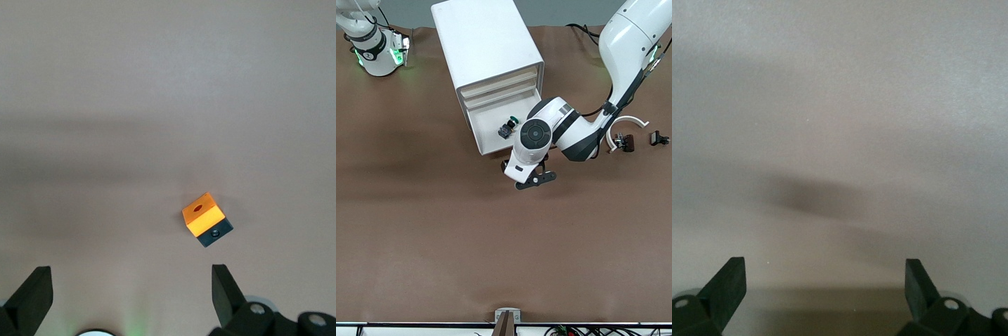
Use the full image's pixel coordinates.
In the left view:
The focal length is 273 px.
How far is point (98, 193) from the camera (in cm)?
59.3
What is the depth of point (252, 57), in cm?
51.8
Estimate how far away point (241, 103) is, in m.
0.54
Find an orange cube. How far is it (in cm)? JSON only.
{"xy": [206, 218], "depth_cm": 53.2}
